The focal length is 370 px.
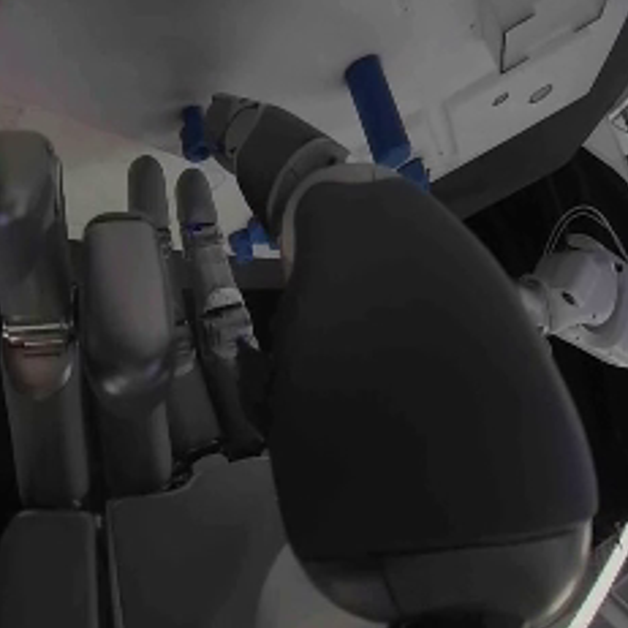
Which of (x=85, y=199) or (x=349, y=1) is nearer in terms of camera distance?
(x=349, y=1)

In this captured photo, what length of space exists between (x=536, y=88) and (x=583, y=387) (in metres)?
1.292

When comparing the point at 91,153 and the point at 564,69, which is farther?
the point at 564,69

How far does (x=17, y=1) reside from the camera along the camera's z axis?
0.054 meters

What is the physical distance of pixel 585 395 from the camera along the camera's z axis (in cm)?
115.5

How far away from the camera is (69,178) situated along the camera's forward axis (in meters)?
0.143

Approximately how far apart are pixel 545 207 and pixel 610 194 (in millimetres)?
308

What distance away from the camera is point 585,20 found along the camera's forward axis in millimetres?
135

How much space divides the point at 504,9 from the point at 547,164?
55.5 cm

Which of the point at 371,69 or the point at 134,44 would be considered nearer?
the point at 134,44

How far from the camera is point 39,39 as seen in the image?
66 millimetres

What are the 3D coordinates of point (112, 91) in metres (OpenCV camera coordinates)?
(-0.064, -0.055, 0.095)

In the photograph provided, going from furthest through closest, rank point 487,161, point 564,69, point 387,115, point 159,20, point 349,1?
point 487,161
point 564,69
point 387,115
point 349,1
point 159,20

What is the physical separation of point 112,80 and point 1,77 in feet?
0.113

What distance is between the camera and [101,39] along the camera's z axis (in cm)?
7.7

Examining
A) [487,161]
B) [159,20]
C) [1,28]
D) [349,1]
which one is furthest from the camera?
[487,161]

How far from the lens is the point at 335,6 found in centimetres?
10.2

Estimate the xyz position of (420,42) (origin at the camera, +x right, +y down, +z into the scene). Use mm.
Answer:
(52, -100, 147)

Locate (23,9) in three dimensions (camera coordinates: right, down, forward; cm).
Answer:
(-7.0, -5.5, 5.6)

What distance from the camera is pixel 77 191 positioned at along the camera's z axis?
155 millimetres

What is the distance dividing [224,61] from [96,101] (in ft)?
0.144

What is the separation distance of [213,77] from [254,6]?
0.091 ft

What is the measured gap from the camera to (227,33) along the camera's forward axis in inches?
3.77
